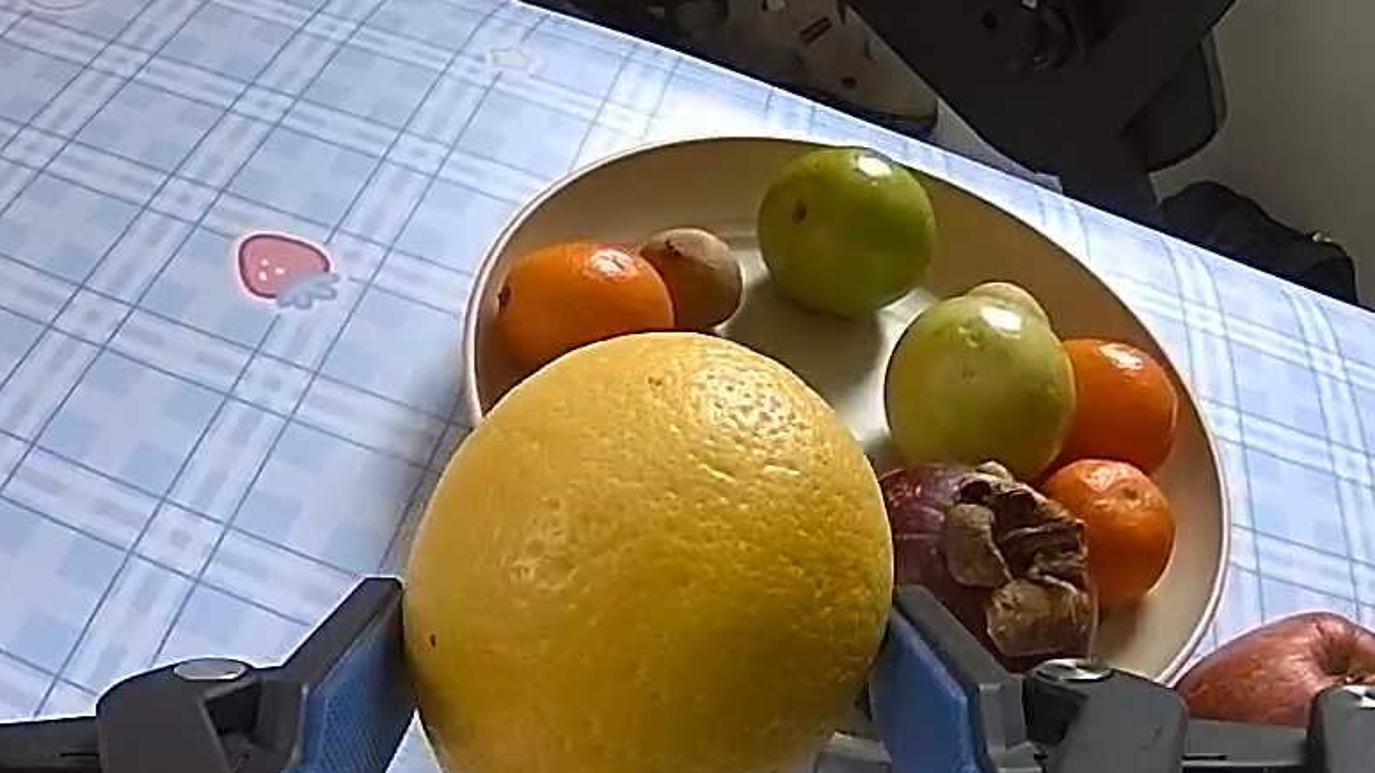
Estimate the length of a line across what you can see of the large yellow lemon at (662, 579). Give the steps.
True size ≈ 5.1 cm
Opposite edges: (425, 725), (864, 457)
Size in pixels = √((864 - 425)² + (725 - 457)²) = 514 px
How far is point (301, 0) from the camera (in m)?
0.43
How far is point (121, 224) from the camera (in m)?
0.34
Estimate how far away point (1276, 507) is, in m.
0.35
